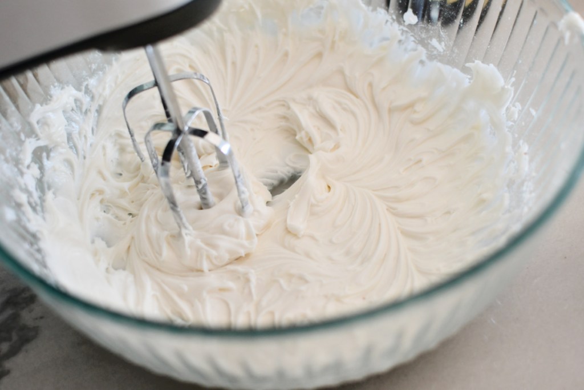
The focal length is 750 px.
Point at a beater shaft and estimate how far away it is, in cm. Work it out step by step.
Pixel: (179, 124)
Edge pixels: (149, 45), (210, 208)
Size in pixels = sqrt((210 - 149)^2 + (208 - 45)^2) = 174 px
True size ≈ 11.0 cm
Distance = focal length * true size / size in pixels = 750 * 11.0 / 174 = 47.4 cm
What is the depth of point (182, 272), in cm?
52.7
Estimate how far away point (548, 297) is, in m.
0.505
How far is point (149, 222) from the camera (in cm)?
54.6
